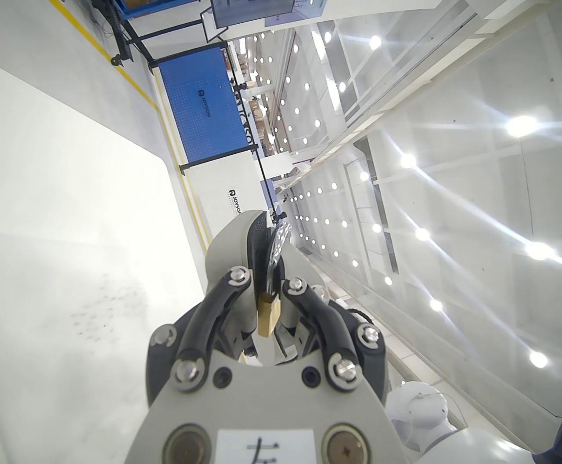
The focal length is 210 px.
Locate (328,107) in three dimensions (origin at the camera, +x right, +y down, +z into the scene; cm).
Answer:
(172.5, -382.7, 636.7)

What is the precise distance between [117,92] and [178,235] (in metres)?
1.97

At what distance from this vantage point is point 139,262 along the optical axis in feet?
1.19

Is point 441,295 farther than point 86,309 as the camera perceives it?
Yes

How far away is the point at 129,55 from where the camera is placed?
1.83 m

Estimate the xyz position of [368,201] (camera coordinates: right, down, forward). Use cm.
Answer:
(292.0, -93.1, 637.4)

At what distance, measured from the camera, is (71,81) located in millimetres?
1168

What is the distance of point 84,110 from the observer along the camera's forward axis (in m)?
1.25

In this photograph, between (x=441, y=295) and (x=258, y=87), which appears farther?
(x=258, y=87)

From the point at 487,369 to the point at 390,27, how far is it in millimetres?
7761

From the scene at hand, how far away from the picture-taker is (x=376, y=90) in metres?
4.84

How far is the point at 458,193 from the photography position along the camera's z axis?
4.10 metres

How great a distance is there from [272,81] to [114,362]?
376.64 inches

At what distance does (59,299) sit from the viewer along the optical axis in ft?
0.67

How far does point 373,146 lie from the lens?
18.930 ft

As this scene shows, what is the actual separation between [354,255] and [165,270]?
7.87 meters

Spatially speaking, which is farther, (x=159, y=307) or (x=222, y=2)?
(x=222, y=2)
